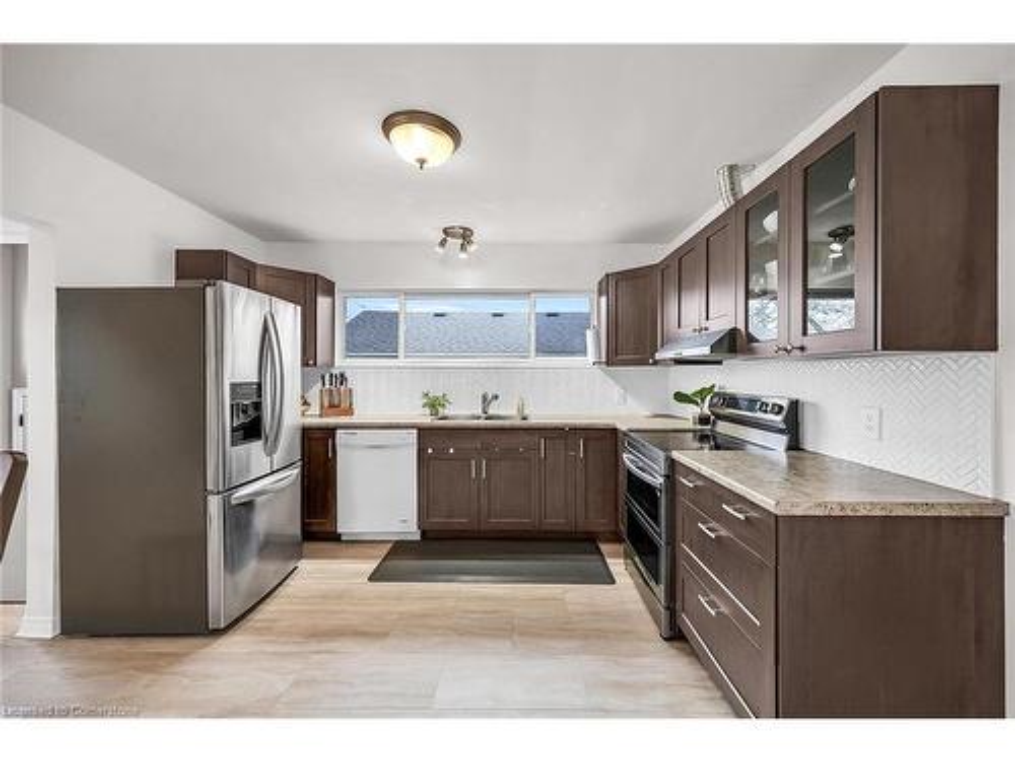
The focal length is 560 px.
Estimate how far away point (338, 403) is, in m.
4.72
